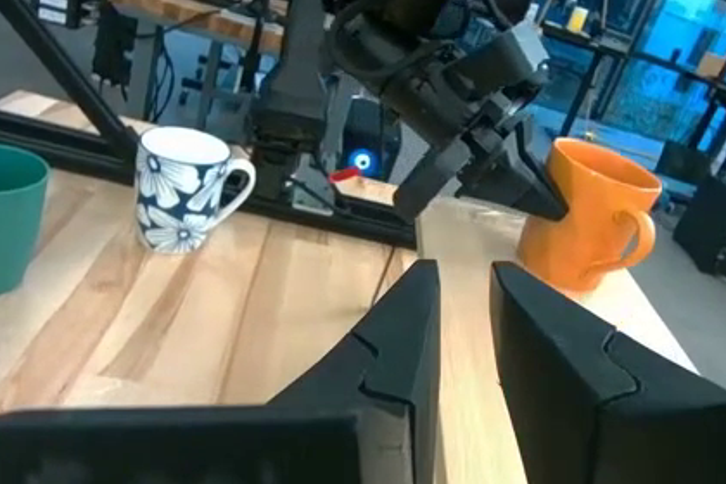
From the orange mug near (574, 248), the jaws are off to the left as seen in the photo.
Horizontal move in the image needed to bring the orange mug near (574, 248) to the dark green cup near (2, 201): left.
